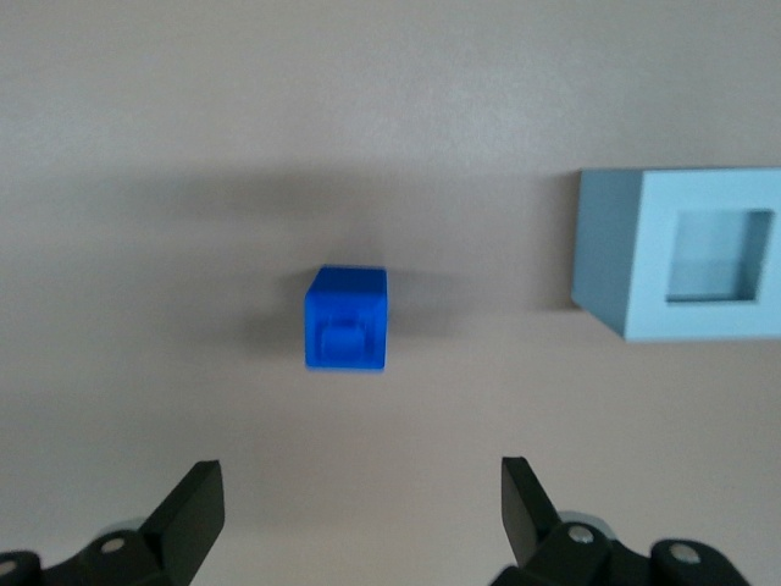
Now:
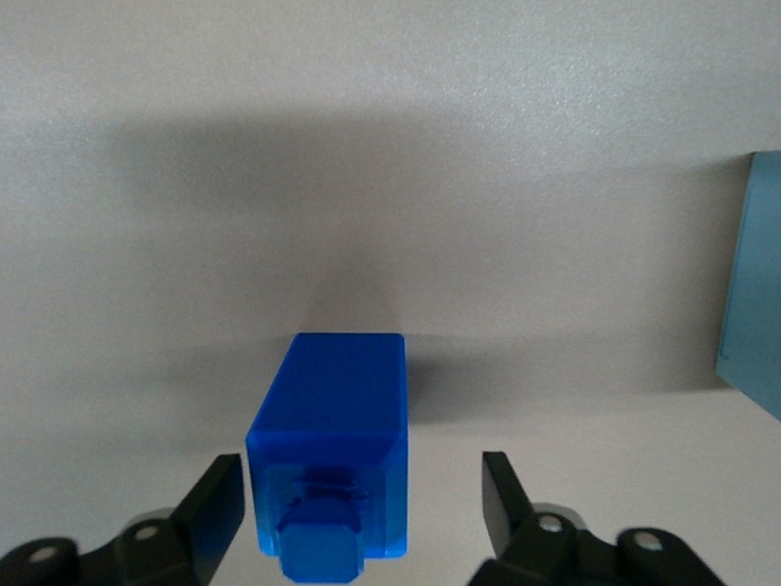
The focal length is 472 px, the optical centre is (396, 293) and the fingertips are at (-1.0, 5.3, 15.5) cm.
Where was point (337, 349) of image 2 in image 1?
[347, 272]
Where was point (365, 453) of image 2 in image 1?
[366, 302]
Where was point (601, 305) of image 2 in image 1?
[500, 253]
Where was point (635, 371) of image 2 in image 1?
[523, 294]
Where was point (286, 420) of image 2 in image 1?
[325, 291]
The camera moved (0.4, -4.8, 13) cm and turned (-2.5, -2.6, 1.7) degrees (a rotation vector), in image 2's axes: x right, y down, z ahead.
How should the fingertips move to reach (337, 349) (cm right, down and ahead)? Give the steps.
Same point in image 1: (347, 272)
Lens distortion: small
Without the rotation = (347, 272) rotated by (2.5, 2.6, -1.7) degrees = (368, 253)
Shift in y = 253 - 349 = -96 px
Pixels from centre = 253 - 293 = -40 px
Depth = (focal length * move down - pixels from centre * move ahead) / shift = (472 * (-4.8) - (-40) * 13) / (-96) = (-2265.6 - (-520)) / (-96) = -1745.6 / (-96) = 18.2 cm
Right of the camera = (x - centre x) * depth / focal length = (337 - 396) * 18.2 / 472 = -2.3 cm
Down from the camera = (y - centre y) * depth / focal length = (349 - 293) * 18.2 / 472 = 2.2 cm
From the fingertips = (right, down, depth) - fingertips = (-2.3, 2.2, 18.2) - (-1.0, 5.3, 15.5) = (-1.3, -3.1, 2.7) cm
Between the fingers? no
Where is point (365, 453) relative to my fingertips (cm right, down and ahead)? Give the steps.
Same point in image 1: (366, 302)
Lens distortion: small
Without the rotation = (366, 302) rotated by (2.5, 2.6, -1.7) degrees = (387, 282)
Shift in y = 282 - 453 = -171 px
Pixels from centre = 282 - 293 = -11 px
Depth = (focal length * move down - pixels from centre * move ahead) / shift = (472 * (-4.8) - (-11) * 13) / (-171) = (-2265.6 - (-143)) / (-171) = -2122.6 / (-171) = 12.4 cm
Right of the camera = (x - centre x) * depth / focal length = (365 - 396) * 12.4 / 472 = -0.8 cm
Down from the camera = (y - centre y) * depth / focal length = (453 - 293) * 12.4 / 472 = 4.2 cm
From the fingertips = (right, down, depth) - fingertips = (-0.8, 4.2, 12.4) - (-1.0, 5.3, 15.5) = (0.2, -1.1, -3.1) cm
Between the fingers? maybe
